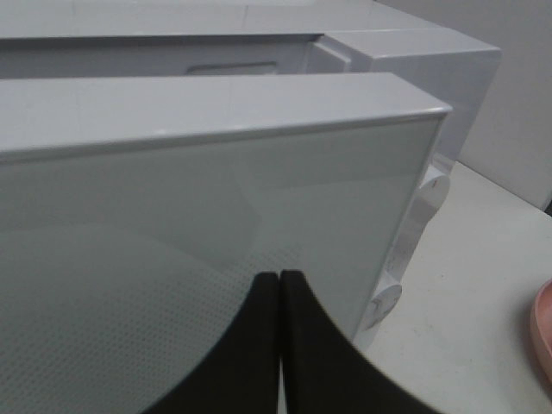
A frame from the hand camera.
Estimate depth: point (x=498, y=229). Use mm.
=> Depth: 621 mm.
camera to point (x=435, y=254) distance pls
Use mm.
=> Maybe 552 mm.
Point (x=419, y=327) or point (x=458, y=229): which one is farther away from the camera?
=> Point (x=458, y=229) is deeper.
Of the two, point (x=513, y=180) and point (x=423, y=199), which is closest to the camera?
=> Going with point (x=423, y=199).
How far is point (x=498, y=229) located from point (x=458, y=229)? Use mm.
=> Just about 65 mm.
